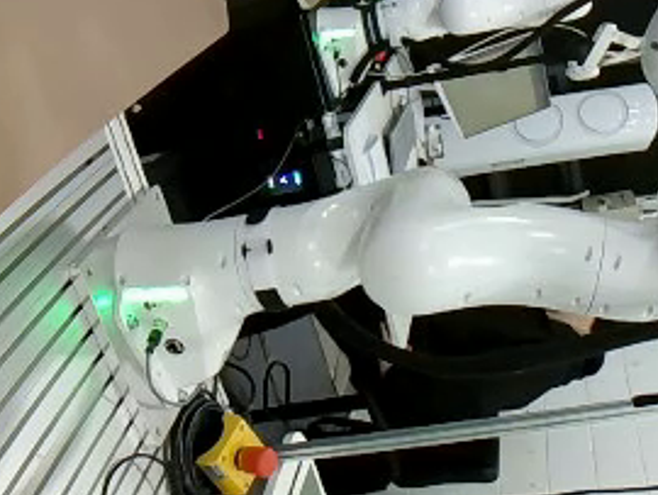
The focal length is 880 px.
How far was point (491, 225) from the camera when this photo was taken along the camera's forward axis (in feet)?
2.799

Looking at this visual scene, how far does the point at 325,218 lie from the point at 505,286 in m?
0.216

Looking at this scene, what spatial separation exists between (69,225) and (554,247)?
503 mm

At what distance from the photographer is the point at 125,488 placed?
2.999 ft

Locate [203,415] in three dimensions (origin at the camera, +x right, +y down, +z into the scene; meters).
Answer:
(-0.157, 0.202, 1.062)

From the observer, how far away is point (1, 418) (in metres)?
0.750

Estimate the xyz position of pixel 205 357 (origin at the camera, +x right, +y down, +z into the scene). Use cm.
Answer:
(-14.2, 12.3, 99.7)

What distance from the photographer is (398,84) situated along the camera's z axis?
7.991 feet

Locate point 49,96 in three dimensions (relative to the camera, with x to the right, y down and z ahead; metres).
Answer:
(-0.217, -0.118, 0.657)

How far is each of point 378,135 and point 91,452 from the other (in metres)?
1.569

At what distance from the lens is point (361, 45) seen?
2.039 m

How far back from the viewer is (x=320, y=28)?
1985 millimetres

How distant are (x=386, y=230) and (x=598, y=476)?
9.472ft

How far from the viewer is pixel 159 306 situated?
3.126 feet

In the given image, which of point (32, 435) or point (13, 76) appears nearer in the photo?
point (13, 76)

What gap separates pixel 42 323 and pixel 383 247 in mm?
346

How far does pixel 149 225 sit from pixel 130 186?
8.4 centimetres

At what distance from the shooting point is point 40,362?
2.707 ft

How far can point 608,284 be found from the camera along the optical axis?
830mm
